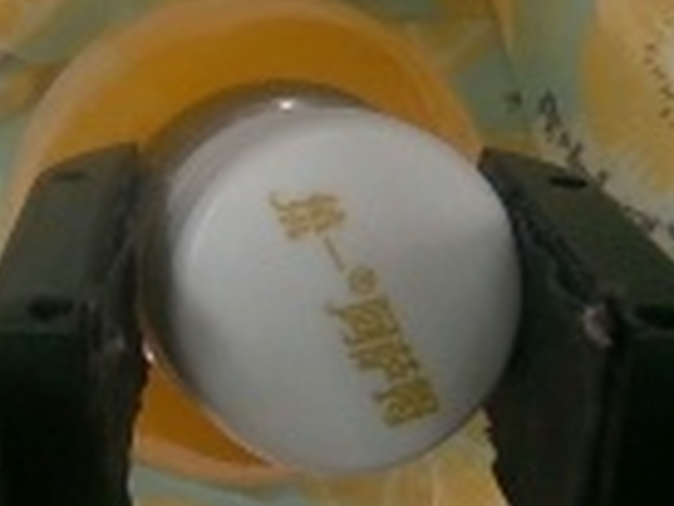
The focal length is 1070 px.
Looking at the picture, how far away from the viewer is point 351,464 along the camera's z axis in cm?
9.3

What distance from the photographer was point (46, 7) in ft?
0.54

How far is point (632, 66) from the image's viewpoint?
0.20m

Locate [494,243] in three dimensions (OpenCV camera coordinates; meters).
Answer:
(0.013, -0.001, 0.095)

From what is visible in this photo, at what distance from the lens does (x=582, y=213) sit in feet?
0.32

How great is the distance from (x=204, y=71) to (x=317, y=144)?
4.5 centimetres

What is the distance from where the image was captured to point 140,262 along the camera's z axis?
0.09 meters

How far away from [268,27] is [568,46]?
0.09 metres

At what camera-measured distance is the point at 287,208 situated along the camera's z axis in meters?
0.09

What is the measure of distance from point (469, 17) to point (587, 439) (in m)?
0.17

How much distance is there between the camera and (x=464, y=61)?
9.39 inches

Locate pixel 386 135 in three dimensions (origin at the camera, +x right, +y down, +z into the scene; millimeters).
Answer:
(4, -10, 92)

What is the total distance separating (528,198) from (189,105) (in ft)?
0.15

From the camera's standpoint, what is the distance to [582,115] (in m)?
0.21

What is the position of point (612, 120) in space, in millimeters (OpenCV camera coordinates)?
(51, -25, 207)

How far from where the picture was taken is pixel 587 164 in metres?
0.21

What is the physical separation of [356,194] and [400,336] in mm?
13

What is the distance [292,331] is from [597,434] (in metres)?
0.03
